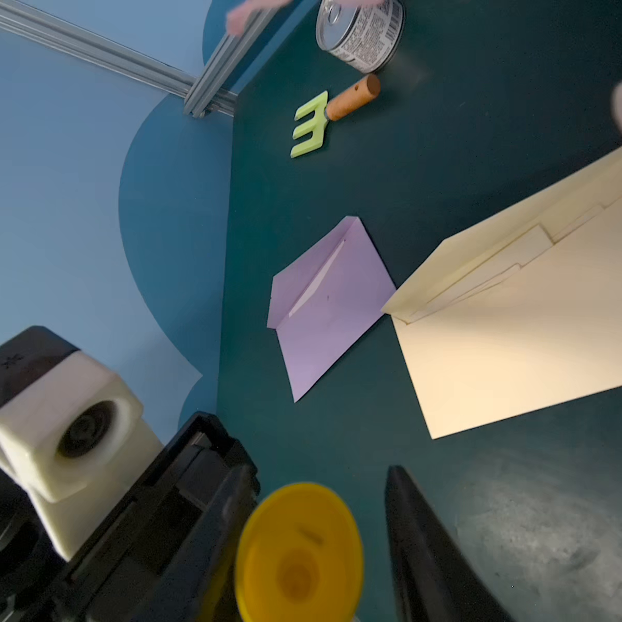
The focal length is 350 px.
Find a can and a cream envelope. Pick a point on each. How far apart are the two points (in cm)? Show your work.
Can: at (357, 31), depth: about 35.1 cm
Cream envelope: at (602, 286), depth: about 21.6 cm
Difference in the image plane: about 27.6 cm
Depth difference = 35.1 - 21.6 = 13.5 cm
Distance = sqrt(difference in the image plane^2 + depth difference^2) = sqrt(27.6^2 + 13.5^2) = 30.7 cm
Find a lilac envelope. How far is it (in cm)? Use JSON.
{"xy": [333, 290], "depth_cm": 42.9}
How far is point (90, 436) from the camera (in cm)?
12.2
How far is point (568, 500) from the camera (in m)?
0.222
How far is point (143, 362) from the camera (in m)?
0.647
